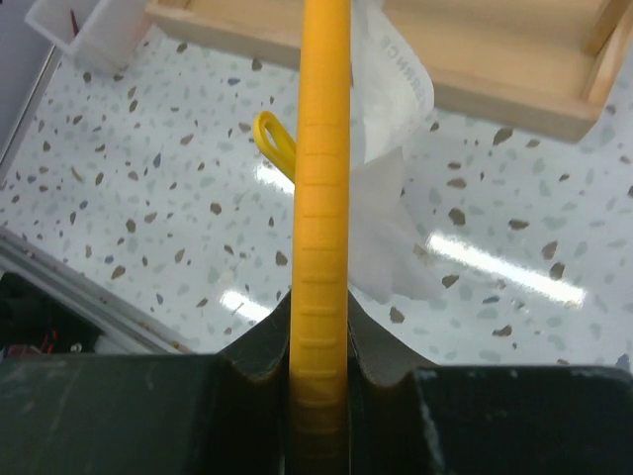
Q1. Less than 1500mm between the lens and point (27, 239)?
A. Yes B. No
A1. A. Yes

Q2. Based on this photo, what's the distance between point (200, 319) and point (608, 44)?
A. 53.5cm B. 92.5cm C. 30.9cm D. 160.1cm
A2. A. 53.5cm

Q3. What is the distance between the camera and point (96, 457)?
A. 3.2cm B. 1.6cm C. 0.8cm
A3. A. 3.2cm

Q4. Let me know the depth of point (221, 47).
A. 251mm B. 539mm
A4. B. 539mm

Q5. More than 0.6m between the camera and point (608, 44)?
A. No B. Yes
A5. A. No

